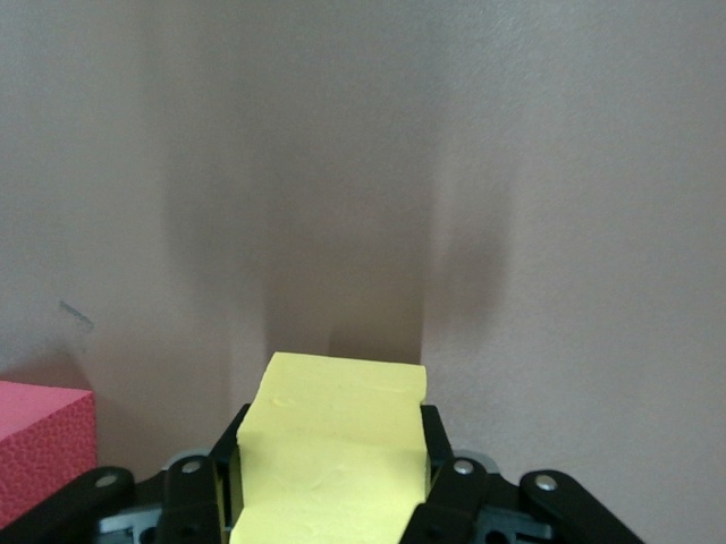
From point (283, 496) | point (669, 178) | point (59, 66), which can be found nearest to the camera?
point (283, 496)

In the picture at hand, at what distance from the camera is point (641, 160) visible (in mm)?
169

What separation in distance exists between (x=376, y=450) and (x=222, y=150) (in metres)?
0.139

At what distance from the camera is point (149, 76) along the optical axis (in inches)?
7.43

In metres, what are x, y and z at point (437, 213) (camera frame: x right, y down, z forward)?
(0.029, -0.026, 0.182)

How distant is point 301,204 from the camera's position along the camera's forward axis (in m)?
0.188

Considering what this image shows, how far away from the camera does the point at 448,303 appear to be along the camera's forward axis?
0.186 m

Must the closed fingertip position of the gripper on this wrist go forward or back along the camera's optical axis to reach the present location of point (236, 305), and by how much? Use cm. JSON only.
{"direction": "forward", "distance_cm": 3.4}

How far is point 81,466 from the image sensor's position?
210mm

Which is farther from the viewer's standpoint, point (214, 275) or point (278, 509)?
point (214, 275)

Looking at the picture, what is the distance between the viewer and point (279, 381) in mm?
149

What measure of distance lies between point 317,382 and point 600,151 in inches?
5.49

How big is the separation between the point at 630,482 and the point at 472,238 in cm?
12.6

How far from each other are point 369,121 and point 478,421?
0.136 metres

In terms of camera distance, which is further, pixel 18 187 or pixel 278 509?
pixel 18 187

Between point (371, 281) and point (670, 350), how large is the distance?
0.413ft

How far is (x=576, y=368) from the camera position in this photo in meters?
0.184

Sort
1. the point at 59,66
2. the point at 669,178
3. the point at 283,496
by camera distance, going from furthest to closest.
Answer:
the point at 59,66 → the point at 669,178 → the point at 283,496

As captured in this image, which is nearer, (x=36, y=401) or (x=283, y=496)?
(x=283, y=496)

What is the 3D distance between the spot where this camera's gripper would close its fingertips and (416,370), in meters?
0.040

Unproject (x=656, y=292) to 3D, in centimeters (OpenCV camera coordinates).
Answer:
(11.7, 0.6, 17.5)

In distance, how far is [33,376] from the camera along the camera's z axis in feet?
0.716

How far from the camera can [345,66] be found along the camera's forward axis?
7.01 inches

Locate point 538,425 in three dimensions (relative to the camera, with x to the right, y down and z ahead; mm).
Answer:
(74, 64, 189)

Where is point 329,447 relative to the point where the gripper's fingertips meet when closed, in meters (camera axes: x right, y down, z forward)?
(0.000, -0.014, -0.039)

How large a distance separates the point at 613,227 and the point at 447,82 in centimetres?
8.8

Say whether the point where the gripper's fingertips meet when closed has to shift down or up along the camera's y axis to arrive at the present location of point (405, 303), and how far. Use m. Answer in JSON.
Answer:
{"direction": "up", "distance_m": 0.051}
